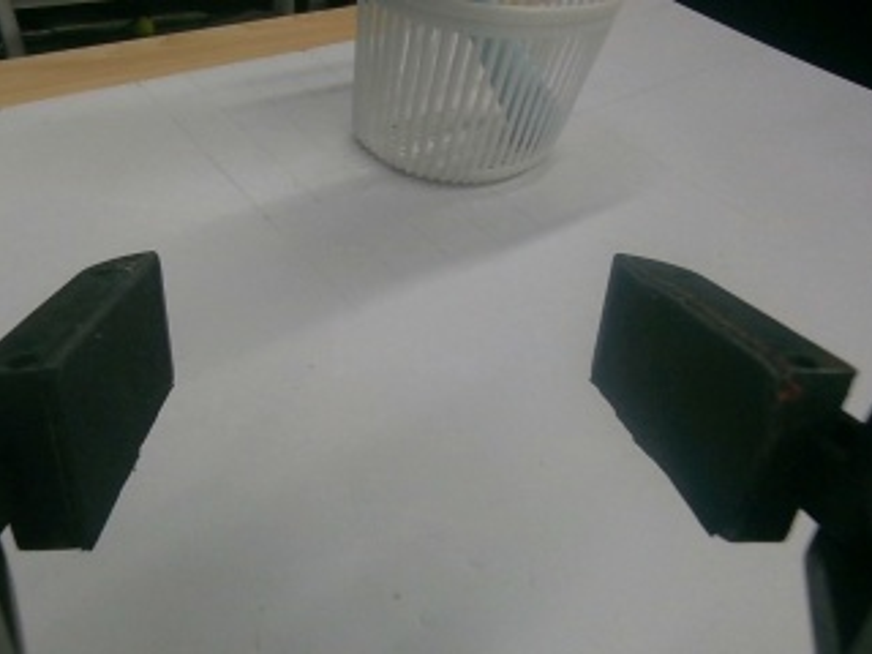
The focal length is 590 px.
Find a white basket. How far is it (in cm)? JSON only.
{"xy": [472, 69], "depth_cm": 26.8}
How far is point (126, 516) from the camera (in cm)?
17.9
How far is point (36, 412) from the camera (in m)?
0.069
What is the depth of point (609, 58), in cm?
47.7
